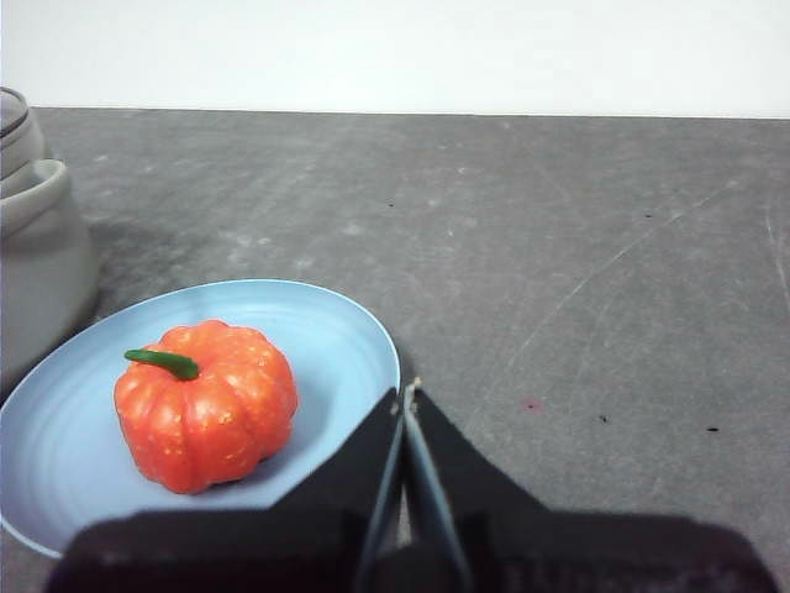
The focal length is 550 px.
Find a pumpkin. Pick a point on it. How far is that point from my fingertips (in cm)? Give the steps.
Where the fingertips would meet: pixel (404, 402), depth ≈ 13.4 cm
Pumpkin: pixel (206, 403), depth ≈ 23.6 cm
Forward = object depth - fingertip depth = 23.6 - 13.4 = 10.2 cm
Right of the fingertips ≈ -8.4 cm
Down from the fingertips ≈ 2.0 cm
Straight-line distance = sqrt(forward^2 + right^2 + down^2) = sqrt(10.2^2 + (-8.4)^2 + 2.0^2) = 13.4 cm
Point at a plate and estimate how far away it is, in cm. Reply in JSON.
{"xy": [335, 335], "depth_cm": 34.3}
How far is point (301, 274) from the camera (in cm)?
42.0
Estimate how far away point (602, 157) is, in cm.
58.5
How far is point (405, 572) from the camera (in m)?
0.083
